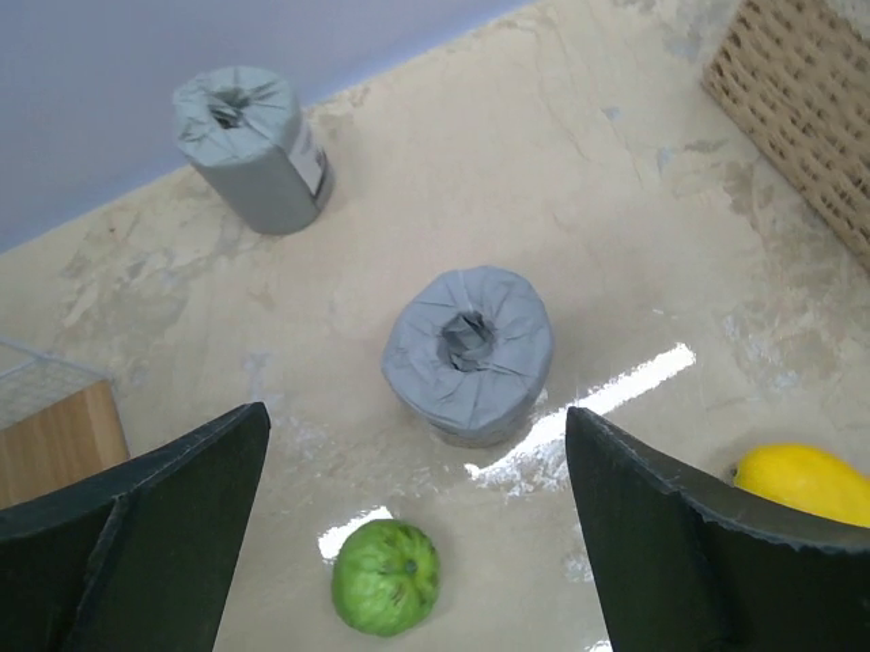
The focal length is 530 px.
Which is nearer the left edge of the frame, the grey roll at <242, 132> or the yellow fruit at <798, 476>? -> the grey roll
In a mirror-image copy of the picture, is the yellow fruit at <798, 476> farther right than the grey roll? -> no
